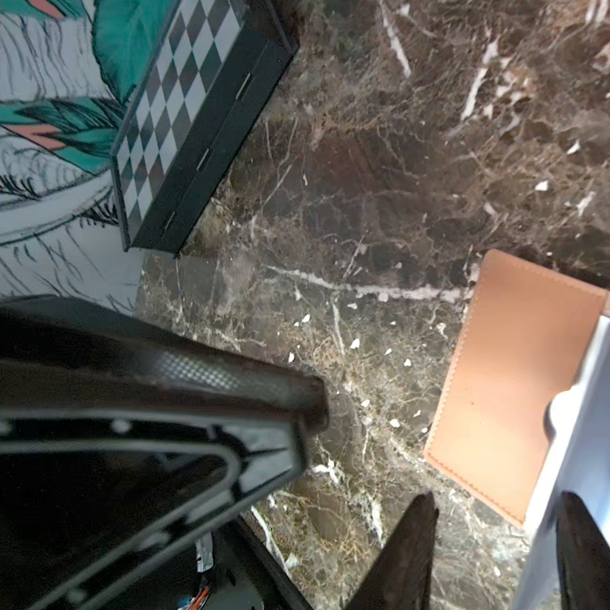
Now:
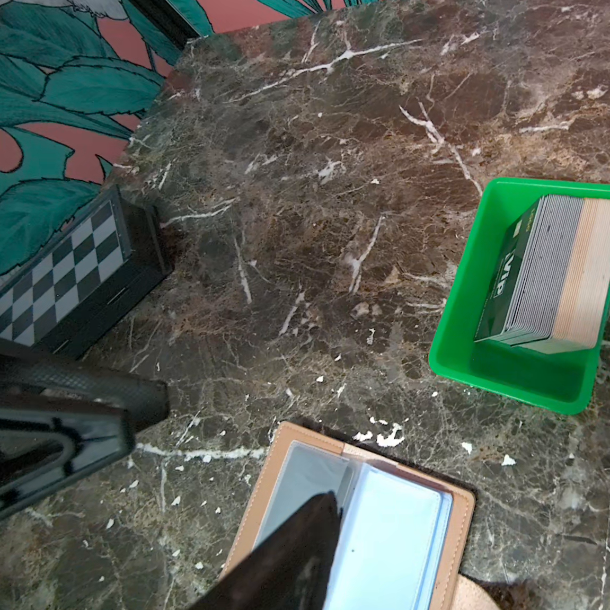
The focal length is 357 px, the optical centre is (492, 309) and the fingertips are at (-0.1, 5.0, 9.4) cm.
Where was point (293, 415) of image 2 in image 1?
[501, 244]
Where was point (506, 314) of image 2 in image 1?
out of view
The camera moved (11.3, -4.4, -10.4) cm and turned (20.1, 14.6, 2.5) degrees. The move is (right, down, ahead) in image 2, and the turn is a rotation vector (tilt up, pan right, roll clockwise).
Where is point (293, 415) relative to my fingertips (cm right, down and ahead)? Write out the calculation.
In image 1: (501, 244)
Lens distortion: small
With the camera's turn undone = (501, 244) rotated by (-20.1, -14.6, -2.5) degrees = (408, 373)
Shift in x = 408 - 293 = 115 px
Pixels from centre = 408 - 492 = -84 px
Depth = (focal length * move right - pixels from centre * move ahead) / shift = (357 * 11.3 - (-84) * (-10.4)) / 115 = (4034.1 - 873.6) / 115 = 3160.5 / 115 = 27.5 cm
Right of the camera: about -15.3 cm
Down from the camera: about 7.6 cm
Offset = (right, down, depth) - fingertips = (-15.3, 7.6, 27.5) - (-0.1, 5.0, 9.4) = (-15.2, 2.6, 18.1) cm
Between the fingers? no
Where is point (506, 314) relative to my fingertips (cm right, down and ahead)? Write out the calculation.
In image 1: out of view, so can't triangulate
Depth by eye: about 20.2 cm
Right of the camera = (x - centre x) * depth / focal length = (506 - 492) * 20.2 / 357 = 0.8 cm
Down from the camera = (y - centre y) * depth / focal length = (314 - 309) * 20.2 / 357 = 0.3 cm
Offset = (right, down, depth) - fingertips = (0.8, 0.3, 20.2) - (-0.1, 5.0, 9.4) = (0.9, -4.7, 10.8) cm
Between the fingers? no
